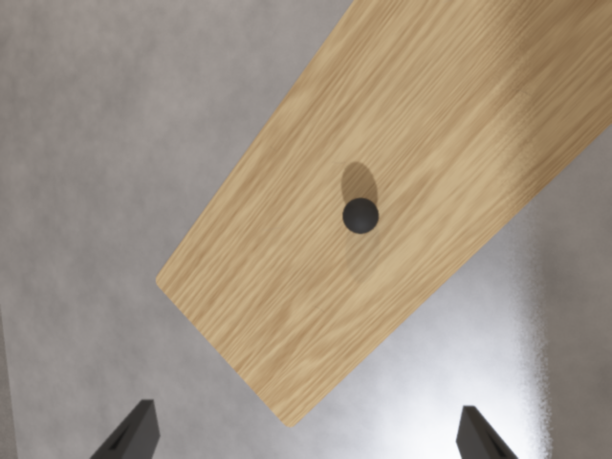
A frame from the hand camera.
Comparing the surface at (145, 396) and the ball located at (360, 215), the more distant object is the surface at (145, 396).
Measured from the camera, the surface at (216, 49) is 13.9 inches away.
The estimated depth of the surface at (427, 15) from the camera is 11.4 inches.
The scene depth at the surface at (25, 84) is 17.3 inches.
Seen from the camera, the surface at (455, 59) lies at a depth of 11.2 inches.
Given the surface at (221, 306) and the surface at (578, 183), the farther one from the lens is the surface at (221, 306).
